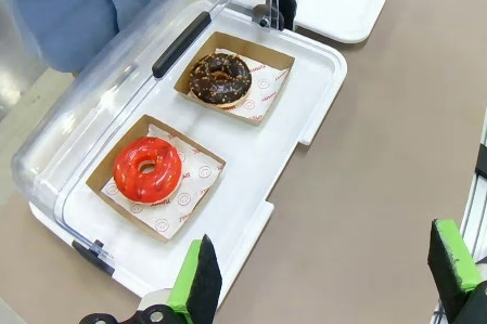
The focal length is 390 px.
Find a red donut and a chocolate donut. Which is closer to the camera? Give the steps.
Red donut: pixel (144, 186), depth ≈ 46.6 cm
Chocolate donut: pixel (219, 78), depth ≈ 57.3 cm
Comparison: 46.6 < 57.3
Answer: red donut
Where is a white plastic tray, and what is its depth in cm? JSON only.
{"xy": [234, 214], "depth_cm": 48.8}
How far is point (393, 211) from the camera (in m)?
0.513
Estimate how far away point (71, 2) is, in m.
0.623
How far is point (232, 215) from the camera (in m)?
0.487
